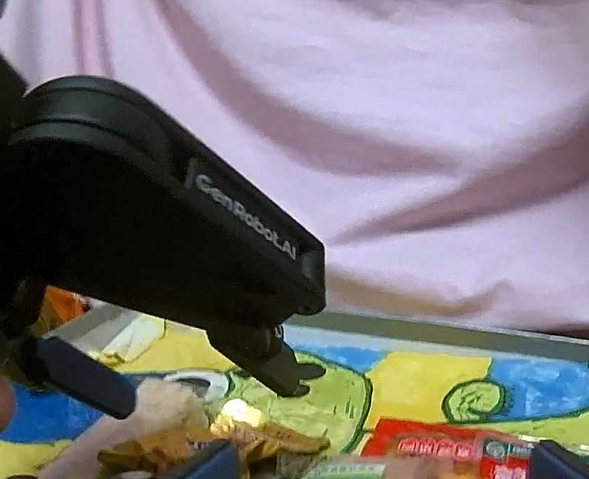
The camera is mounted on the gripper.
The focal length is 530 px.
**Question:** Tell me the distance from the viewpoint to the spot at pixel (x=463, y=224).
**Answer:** Approximately 332mm.

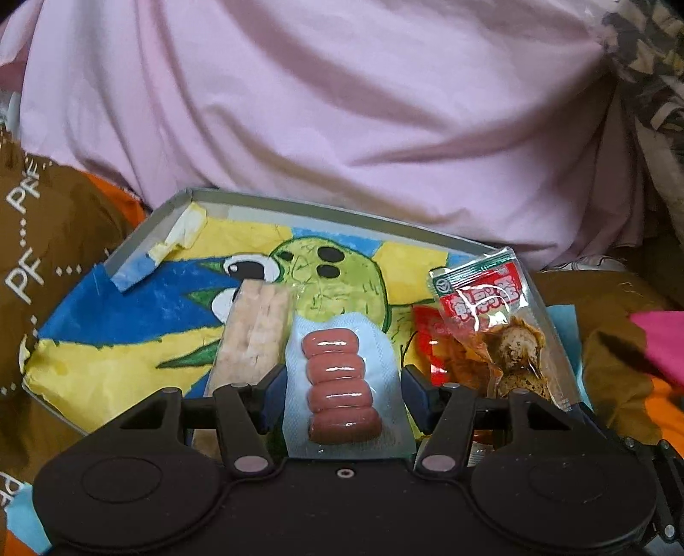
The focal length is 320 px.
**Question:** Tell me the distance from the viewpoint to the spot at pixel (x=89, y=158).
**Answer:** Approximately 235mm.

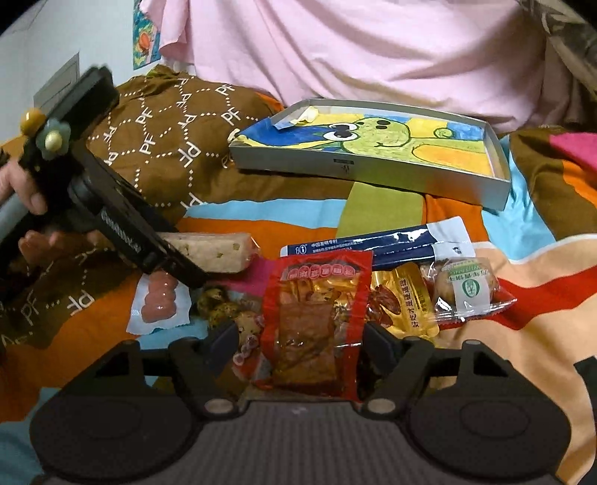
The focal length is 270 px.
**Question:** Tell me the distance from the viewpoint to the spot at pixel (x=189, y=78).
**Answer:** Approximately 414mm.

